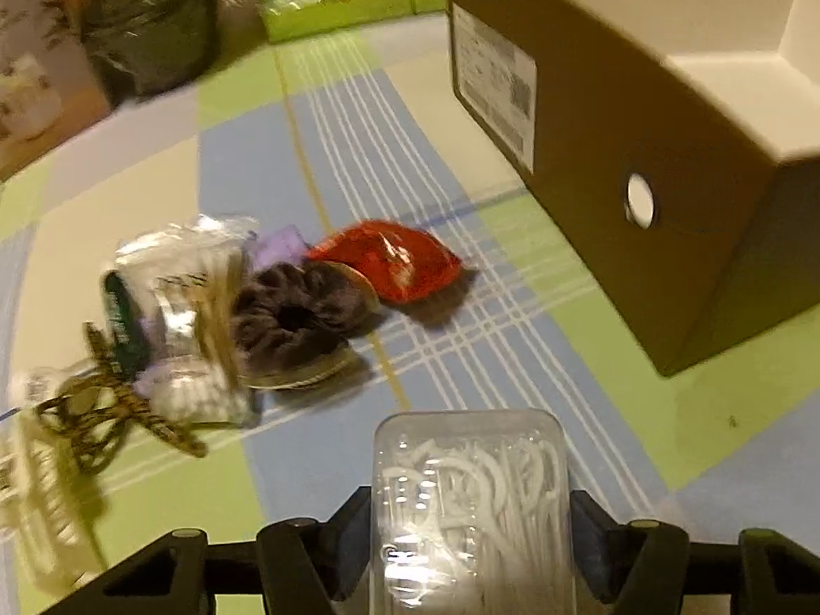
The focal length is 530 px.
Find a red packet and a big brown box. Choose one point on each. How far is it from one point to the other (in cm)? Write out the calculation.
Red packet: at (393, 263), depth ≈ 20.6 cm
Big brown box: at (731, 158), depth ≈ 12.2 cm
Difference across the image ≈ 10.3 cm
Depth difference = 20.6 - 12.2 = 8.4 cm
Total distance = sqrt(difference across the image^2 + depth difference^2) = sqrt(10.3^2 + 8.4^2) = 13.3 cm
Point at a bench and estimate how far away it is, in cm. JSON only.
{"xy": [555, 376], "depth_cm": 20.9}
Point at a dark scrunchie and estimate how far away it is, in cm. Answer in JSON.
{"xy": [295, 327], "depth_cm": 19.2}
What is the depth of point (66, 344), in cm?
21.9
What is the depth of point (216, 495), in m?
0.184
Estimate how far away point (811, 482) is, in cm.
18.1
